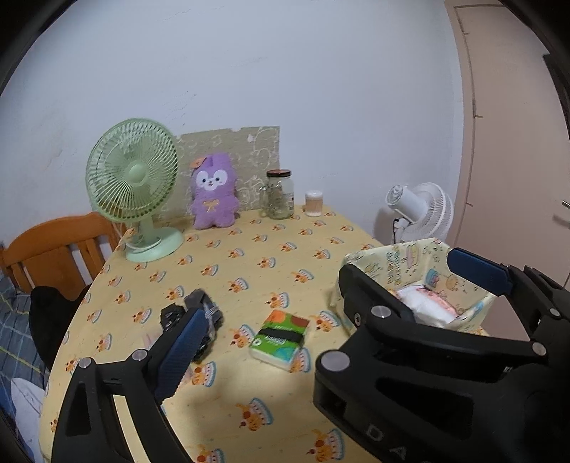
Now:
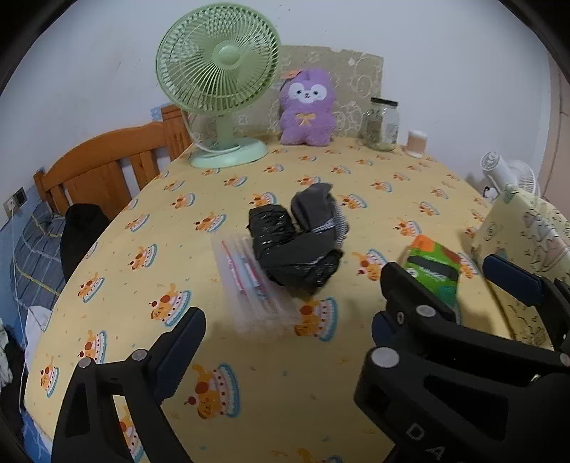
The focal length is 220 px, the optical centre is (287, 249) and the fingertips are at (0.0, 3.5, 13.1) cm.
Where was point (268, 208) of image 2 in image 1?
[171, 309]
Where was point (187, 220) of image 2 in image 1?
[127, 314]
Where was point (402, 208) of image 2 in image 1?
[277, 282]
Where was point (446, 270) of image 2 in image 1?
[288, 335]
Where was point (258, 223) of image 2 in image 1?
[165, 321]
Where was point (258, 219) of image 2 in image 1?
[165, 318]
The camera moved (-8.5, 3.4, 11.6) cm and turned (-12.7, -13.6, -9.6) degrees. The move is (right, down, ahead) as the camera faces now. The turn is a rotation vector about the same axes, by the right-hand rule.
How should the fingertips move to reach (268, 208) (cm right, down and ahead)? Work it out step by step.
Same point in image 1: (171, 309)
Lens distortion: too large to triangulate
Estimated depth ≈ 19.7 cm
Right of the camera = (x − centre x) × depth / focal length = (268 − 287) × 19.7 / 220 = -1.7 cm
Down from the camera = (y − centre y) × depth / focal length = (208 − 249) × 19.7 / 220 = -3.7 cm
From the fingertips = (right, down, depth) − fingertips = (-1.7, -3.7, 19.7) − (0.0, 3.5, 13.1) = (-1.7, -7.2, 6.6) cm
Would closing now pinch that exact spot? no
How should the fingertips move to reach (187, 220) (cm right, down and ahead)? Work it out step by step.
Same point in image 1: (127, 314)
Lens distortion: too large to triangulate
Estimated depth ≈ 25.3 cm
Right of the camera ≈ -12.5 cm
Down from the camera ≈ -3.6 cm
From the fingertips = (right, down, depth) − fingertips = (-12.5, -3.6, 25.3) − (0.0, 3.5, 13.1) = (-12.5, -7.1, 12.2) cm
Would closing now pinch that exact spot? no
